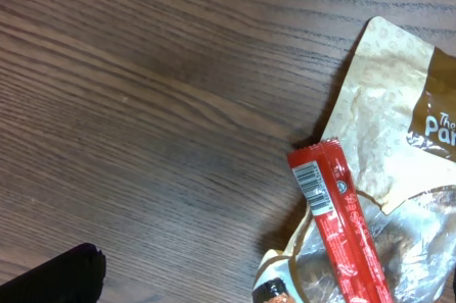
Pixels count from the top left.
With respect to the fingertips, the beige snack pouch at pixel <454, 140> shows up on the right side of the frame.
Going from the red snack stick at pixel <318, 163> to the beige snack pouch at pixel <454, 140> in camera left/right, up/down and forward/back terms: 0.079 m right, 0.014 m up and 0.008 m back.
